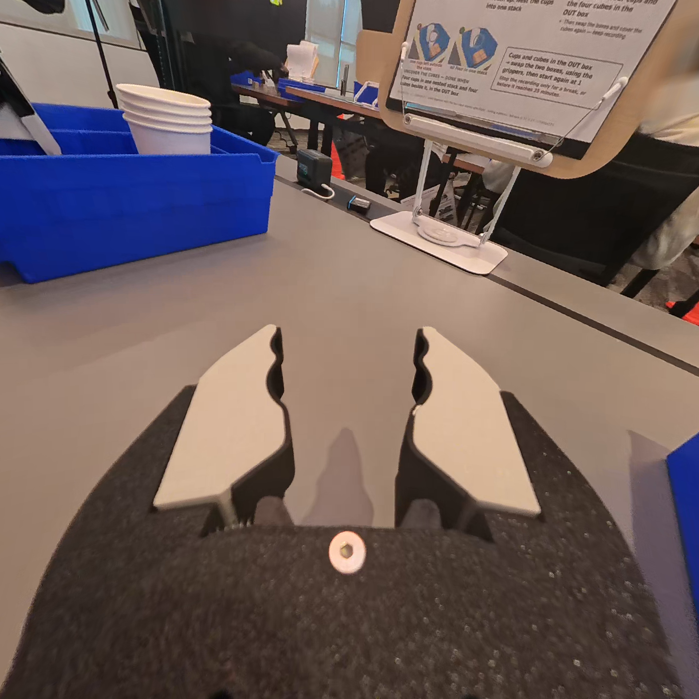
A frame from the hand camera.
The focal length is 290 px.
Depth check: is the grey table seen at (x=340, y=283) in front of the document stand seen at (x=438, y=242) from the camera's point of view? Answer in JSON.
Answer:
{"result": true}
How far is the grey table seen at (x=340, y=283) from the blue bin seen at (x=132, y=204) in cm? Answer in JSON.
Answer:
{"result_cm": 21.9}
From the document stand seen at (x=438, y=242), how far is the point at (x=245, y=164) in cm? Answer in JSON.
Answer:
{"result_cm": 32.2}
